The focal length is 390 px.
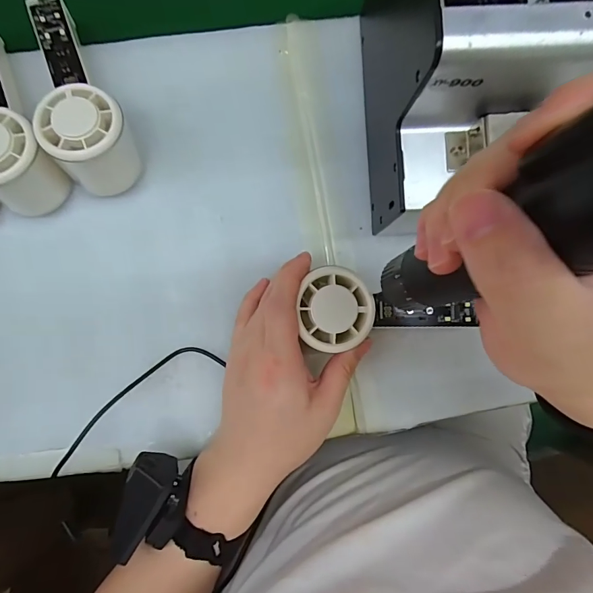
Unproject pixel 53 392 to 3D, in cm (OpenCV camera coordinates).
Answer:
(-19.9, 7.9, 31.3)

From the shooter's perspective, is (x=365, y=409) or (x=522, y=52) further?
(x=365, y=409)

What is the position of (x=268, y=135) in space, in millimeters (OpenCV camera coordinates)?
(-24, -133, 327)

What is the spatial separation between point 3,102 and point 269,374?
273 mm

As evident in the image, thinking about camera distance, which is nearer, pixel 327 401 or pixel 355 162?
pixel 327 401

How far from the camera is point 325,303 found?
0.847 feet

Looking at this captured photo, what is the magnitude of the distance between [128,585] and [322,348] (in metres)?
0.22

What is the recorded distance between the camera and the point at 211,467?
27.1cm

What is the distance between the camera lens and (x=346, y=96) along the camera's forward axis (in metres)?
0.33

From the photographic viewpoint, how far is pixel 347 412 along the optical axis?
0.31m

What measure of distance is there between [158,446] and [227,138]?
0.838ft

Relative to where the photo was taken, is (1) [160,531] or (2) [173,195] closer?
(1) [160,531]

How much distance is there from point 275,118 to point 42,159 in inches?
6.98

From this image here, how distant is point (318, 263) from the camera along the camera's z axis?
0.32 m

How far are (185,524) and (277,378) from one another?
118 millimetres

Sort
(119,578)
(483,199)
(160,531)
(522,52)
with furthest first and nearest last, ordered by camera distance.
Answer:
(119,578) > (160,531) > (522,52) > (483,199)

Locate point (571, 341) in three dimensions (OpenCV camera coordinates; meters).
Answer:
(0.085, 0.014, 0.125)

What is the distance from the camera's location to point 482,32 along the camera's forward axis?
186 mm

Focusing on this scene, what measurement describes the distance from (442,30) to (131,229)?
0.24 meters

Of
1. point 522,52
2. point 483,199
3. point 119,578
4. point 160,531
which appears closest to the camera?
point 483,199

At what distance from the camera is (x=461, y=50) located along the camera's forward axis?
0.614ft

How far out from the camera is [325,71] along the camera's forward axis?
32.5 centimetres

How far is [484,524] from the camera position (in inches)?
9.71
